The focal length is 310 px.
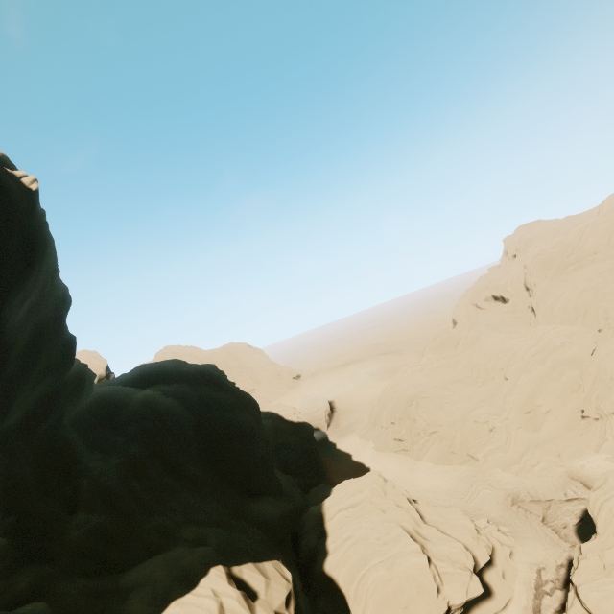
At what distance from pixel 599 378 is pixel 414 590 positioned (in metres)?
34.7

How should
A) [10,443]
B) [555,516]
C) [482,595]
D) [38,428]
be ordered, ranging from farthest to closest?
[555,516], [482,595], [38,428], [10,443]

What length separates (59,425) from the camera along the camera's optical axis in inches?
808

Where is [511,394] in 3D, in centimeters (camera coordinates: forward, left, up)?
(4091, -2729, -1170)

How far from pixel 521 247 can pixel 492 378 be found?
34.0 metres

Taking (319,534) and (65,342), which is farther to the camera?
(319,534)

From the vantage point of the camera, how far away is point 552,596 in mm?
24125

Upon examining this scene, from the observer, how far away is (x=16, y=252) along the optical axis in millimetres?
13281

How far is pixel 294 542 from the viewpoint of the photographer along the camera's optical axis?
91.2ft

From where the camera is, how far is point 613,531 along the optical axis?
63.0 feet

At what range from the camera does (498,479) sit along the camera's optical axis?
125 feet

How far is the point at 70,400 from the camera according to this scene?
70.5ft

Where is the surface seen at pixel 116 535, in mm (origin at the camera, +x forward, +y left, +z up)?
(16453, 10206, -12263)

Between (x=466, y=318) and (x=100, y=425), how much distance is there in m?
67.1

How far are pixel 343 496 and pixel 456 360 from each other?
104 ft

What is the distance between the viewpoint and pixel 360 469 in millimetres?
49906

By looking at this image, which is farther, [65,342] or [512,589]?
[512,589]

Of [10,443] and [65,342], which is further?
[65,342]

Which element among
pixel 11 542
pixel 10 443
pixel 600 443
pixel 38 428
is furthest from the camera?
pixel 600 443

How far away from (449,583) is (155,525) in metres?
18.2

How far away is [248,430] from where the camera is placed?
113 feet

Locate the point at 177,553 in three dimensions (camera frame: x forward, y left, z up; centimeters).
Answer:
(1588, 668, -1273)

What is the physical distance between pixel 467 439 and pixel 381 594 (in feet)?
98.6
